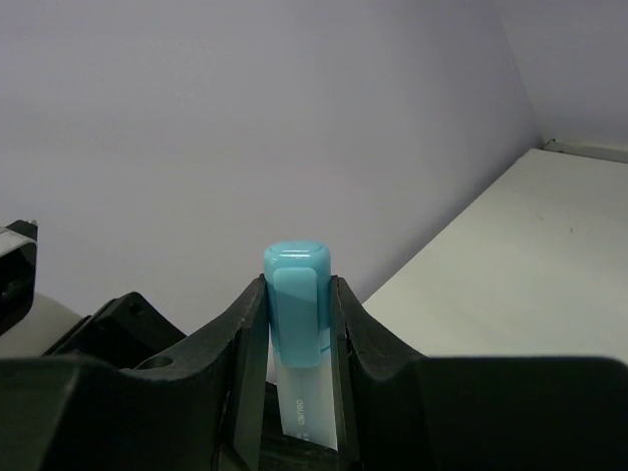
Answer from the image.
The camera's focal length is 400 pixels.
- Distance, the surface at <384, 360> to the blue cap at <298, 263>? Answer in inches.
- I'd say 2.4 inches.
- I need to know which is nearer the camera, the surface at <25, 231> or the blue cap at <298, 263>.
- Pretty sure it's the blue cap at <298, 263>.
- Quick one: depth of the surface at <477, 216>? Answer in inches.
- Maybe 25.7 inches.
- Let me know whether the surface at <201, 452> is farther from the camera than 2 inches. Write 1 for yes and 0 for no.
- 1
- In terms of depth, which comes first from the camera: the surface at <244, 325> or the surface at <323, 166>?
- Looks like the surface at <244, 325>.
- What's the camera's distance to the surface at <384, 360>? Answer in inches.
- Maybe 3.0 inches.
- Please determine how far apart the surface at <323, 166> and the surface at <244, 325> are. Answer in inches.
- 19.6 inches or so.
